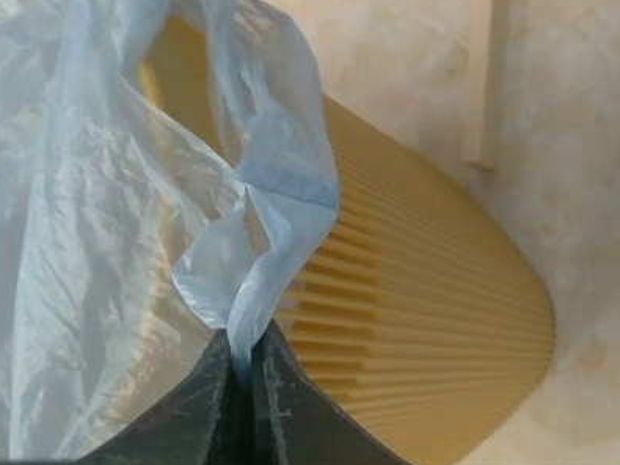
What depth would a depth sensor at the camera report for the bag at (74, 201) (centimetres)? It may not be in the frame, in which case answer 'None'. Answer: 18.1 cm
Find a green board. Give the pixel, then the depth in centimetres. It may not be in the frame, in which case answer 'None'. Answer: None
